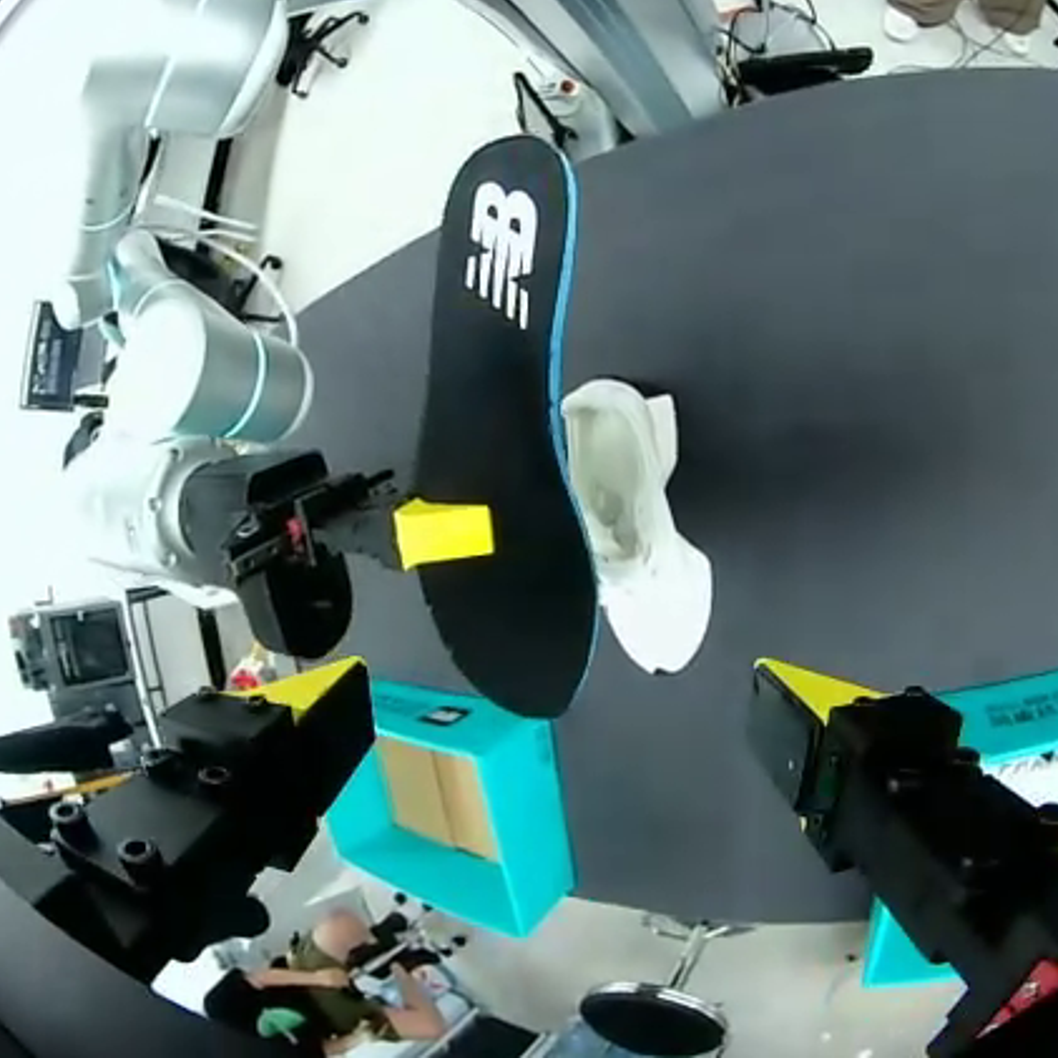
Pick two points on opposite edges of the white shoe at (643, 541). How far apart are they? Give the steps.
Actual size ≈ 28.4 cm
Edge pixels: (606, 379), (673, 671)
Apparent size = sqrt((673 - 606)^2 + (671 - 379)^2) = 300 px
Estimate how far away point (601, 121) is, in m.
1.056
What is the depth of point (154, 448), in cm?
26.4
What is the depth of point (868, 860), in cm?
4.8
